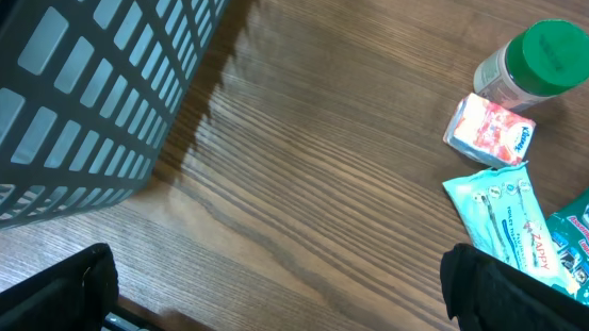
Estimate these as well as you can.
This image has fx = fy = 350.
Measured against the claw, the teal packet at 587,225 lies right.
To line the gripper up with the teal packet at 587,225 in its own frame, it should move 29.7 cm right and 14.9 cm down.
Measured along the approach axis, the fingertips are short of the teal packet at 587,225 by 19.4 cm.
